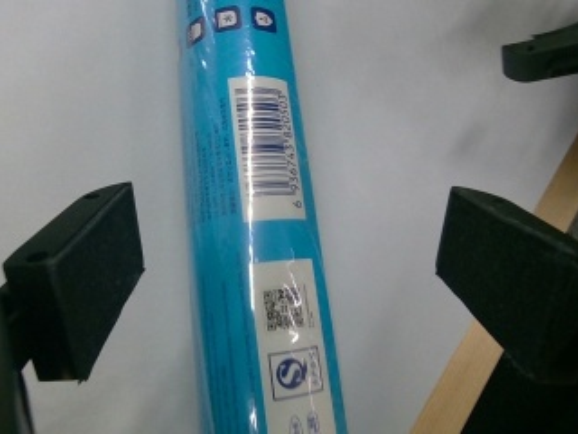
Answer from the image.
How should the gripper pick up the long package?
Gently, across its narrow sides.
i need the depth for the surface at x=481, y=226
9.0 centimeters.
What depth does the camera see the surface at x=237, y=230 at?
14.5 centimeters.
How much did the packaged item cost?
I can't tell its price from the photo.
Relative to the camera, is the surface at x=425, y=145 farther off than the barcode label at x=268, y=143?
Yes.
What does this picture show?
A long, shiny blue package with printed labels lies on a pale surface between the dark jaws of a gripper, with a strip of light wood at the right.
